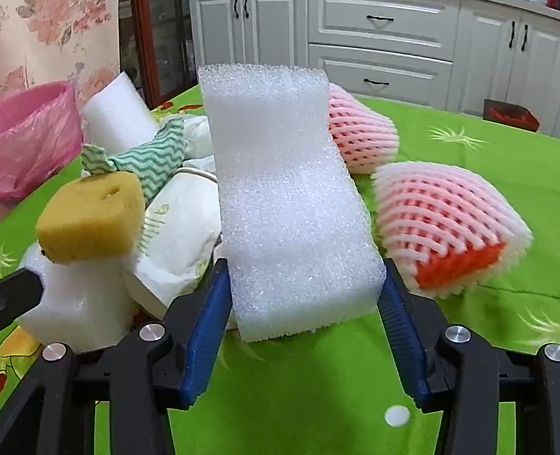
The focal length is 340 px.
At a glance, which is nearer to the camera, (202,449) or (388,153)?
(202,449)

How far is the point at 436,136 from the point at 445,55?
129.3 cm

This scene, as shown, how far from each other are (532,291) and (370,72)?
1.57m

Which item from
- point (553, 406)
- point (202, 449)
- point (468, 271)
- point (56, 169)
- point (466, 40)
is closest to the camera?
point (553, 406)

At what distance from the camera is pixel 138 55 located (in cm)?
174.0

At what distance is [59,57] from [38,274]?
24.96 inches

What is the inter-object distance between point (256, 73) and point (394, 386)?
0.16 meters

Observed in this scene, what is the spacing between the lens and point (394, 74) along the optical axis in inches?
57.61

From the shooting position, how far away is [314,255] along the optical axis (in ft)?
0.36

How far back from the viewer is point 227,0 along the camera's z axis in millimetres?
1563

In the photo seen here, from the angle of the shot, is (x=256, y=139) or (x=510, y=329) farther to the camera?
(x=510, y=329)

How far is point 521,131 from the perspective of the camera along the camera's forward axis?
35.9 centimetres

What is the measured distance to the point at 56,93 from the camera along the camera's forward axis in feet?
1.34

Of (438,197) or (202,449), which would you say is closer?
(202,449)

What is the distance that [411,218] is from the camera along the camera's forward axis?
0.18 m

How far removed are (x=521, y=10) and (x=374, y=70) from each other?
79.9 cm

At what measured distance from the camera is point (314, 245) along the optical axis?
0.369ft

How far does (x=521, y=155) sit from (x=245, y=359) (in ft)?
1.17

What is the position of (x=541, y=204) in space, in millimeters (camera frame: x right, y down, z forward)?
(243, -14, 251)

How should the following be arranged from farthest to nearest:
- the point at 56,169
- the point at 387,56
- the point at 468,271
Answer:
the point at 387,56, the point at 56,169, the point at 468,271

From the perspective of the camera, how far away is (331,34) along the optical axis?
4.815 ft

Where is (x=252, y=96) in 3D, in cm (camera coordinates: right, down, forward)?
(-1.1, -4.8, 12.1)

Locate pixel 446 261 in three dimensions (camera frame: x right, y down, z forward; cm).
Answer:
(8.5, 2.0, 16.2)
